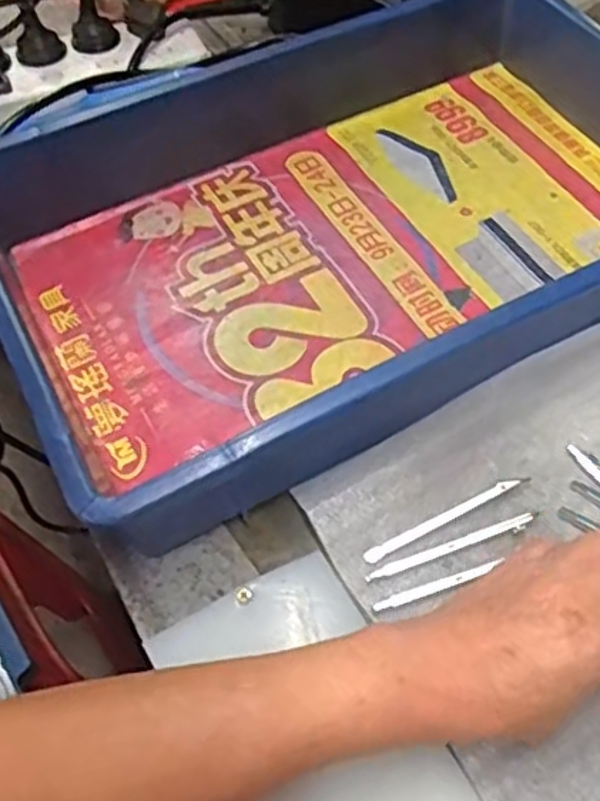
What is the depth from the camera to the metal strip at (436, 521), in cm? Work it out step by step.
Edges: (363, 561), (524, 478)
True size parallel to the image plane ≈ 9.5 cm
Size in the image = sqrt((524 - 363)^2 + (561 - 478)^2) = 181 px
Focal length ≈ 820 px
Depth = focal length * true size / size in the image = 820 * 9.5 / 181 = 43.0 cm
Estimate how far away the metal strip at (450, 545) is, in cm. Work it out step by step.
Edges: (366, 578), (534, 517)
True size parallel to the image plane ≈ 9.2 cm
Size in the image = sqrt((534 - 366)^2 + (578 - 517)^2) = 179 px
Depth = focal length * true size / size in the image = 820 * 9.2 / 179 = 42.1 cm
